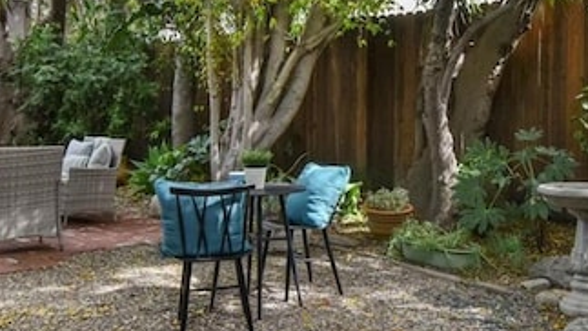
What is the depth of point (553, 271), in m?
4.85
